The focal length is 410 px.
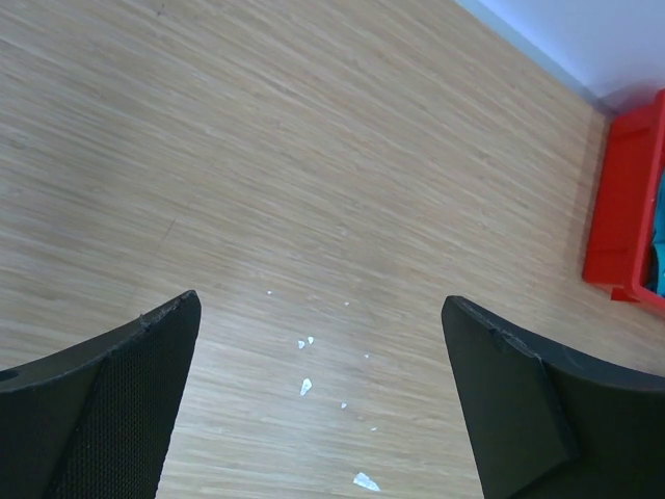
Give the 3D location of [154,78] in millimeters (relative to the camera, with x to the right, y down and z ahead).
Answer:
(-153, -148, 345)

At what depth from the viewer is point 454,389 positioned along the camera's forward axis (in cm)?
46.8

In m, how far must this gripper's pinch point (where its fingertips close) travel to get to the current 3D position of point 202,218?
0.24

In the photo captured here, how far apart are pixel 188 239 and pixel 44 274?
109 millimetres

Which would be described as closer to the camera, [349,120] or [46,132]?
[46,132]

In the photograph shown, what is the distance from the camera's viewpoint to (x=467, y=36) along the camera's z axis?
1.626ft

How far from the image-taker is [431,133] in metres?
0.47

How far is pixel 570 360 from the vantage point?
0.280ft

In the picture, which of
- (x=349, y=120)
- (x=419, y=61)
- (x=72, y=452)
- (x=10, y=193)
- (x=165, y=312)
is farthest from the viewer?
(x=419, y=61)

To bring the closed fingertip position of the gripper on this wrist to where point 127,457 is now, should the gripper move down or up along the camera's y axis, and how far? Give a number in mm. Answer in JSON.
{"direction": "down", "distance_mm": 30}

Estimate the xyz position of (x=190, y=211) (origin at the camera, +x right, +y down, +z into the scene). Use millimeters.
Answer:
(-124, -35, 353)

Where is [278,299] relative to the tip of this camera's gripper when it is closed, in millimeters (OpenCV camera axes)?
(-48, 27, 234)

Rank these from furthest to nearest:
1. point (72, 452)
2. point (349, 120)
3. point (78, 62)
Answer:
point (349, 120), point (78, 62), point (72, 452)

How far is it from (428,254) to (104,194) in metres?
0.32

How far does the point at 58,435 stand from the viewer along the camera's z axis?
0.231ft

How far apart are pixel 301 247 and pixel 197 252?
0.10 meters

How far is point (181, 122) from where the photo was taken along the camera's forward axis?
0.35 metres

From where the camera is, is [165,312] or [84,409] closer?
[84,409]

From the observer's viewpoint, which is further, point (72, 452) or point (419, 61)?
point (419, 61)

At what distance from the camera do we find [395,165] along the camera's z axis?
44.5 cm

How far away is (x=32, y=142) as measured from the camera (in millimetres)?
307

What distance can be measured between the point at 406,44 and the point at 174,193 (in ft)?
1.01

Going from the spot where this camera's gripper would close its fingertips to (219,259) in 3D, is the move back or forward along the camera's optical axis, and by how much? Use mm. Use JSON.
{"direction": "forward", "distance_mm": 213}

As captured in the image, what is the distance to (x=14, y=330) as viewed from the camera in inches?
11.73

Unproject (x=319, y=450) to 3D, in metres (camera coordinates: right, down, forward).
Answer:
(-0.014, 0.194, 0.396)

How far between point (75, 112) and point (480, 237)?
1.409 feet

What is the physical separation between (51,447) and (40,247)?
297 mm
